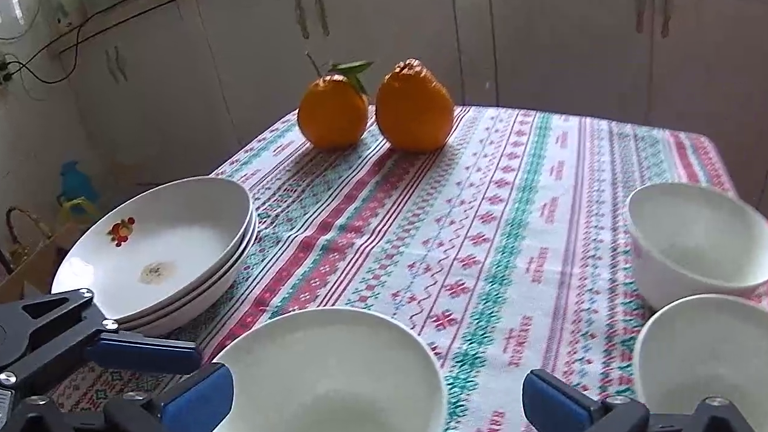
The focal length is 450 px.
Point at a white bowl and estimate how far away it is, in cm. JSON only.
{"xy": [705, 346], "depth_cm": 18.4}
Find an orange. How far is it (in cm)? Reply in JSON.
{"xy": [413, 108], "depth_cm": 41.8}
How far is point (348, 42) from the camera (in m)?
1.070
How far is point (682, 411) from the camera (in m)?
0.185
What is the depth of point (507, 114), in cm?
50.6
